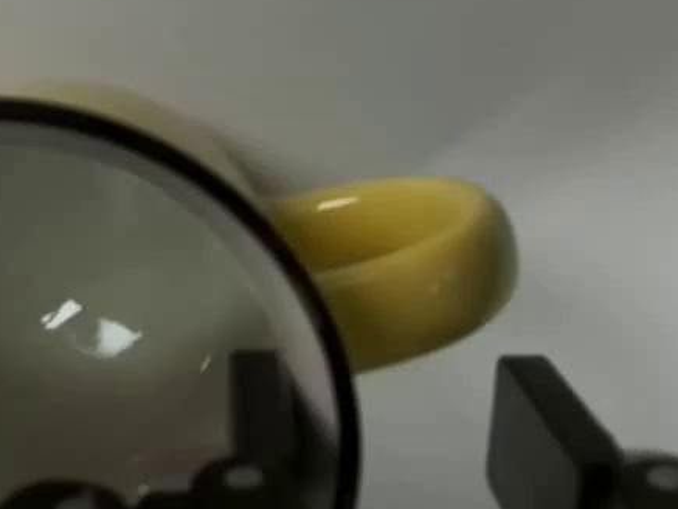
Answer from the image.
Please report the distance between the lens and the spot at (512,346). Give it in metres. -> About 0.240 m.
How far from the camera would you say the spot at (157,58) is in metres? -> About 0.217 m.
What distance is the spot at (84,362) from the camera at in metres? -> About 0.204 m.
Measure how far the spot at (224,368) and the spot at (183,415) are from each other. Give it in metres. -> About 0.012 m.
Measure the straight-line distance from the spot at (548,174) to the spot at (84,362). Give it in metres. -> About 0.098 m.
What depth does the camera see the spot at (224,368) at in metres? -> About 0.207 m.
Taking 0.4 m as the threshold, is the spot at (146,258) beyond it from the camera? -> Nope.
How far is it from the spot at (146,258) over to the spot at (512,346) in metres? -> About 0.082 m.
